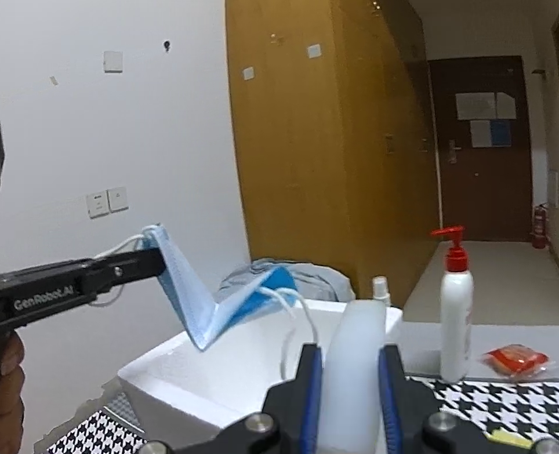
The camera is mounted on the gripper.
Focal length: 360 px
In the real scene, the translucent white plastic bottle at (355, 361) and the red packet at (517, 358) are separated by 38.6cm, point to point.
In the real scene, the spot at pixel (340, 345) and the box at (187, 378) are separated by 21.3cm, point to point.
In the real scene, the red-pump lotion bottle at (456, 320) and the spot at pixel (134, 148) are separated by 127.0cm, point to point.
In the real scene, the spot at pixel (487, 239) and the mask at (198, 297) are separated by 391.1cm, point to point.
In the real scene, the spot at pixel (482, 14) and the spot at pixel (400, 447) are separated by 422.6cm, point to point.
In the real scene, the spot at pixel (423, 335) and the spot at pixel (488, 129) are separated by 348.7cm, point to point.
